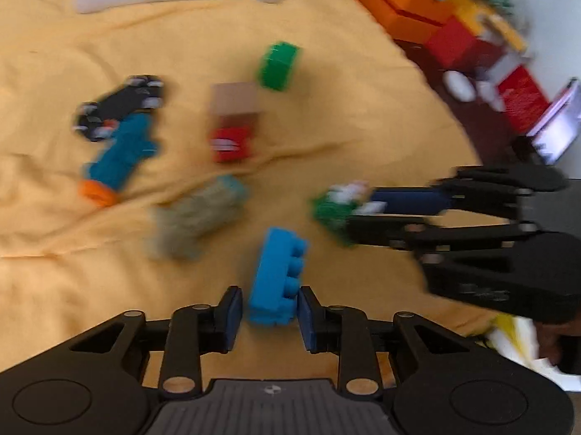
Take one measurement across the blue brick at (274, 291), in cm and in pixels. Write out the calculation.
Physical size ≈ 4.4 cm
Endpoints: (269, 326), (285, 229)
Apparent size = sqrt((285 - 269)^2 + (326 - 229)^2) = 98 px
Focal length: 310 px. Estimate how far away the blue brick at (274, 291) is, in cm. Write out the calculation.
Distance from the camera = focal length * physical size / apparent size = 310 * 4.4 / 98 = 13.9 cm
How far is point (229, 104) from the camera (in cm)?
17.8
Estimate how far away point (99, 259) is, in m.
0.140
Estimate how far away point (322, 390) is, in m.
0.057
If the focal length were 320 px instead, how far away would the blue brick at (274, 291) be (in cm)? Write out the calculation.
Distance from the camera = focal length * physical size / apparent size = 320 * 4.4 / 98 = 14.4 cm
